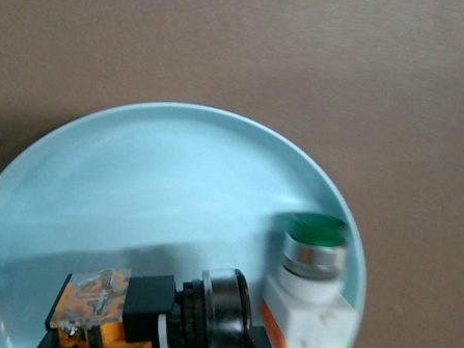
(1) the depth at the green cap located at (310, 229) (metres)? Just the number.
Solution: 0.173
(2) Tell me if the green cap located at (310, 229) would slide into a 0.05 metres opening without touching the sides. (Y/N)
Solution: Y
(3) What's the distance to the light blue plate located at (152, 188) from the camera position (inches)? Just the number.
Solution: 7.2
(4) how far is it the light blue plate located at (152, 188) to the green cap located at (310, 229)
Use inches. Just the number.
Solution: 2.8
